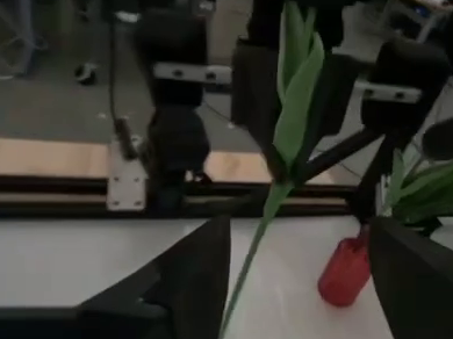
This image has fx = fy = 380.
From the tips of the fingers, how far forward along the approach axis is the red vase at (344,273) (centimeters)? 33.5 centimeters.
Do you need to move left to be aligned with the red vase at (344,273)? No.
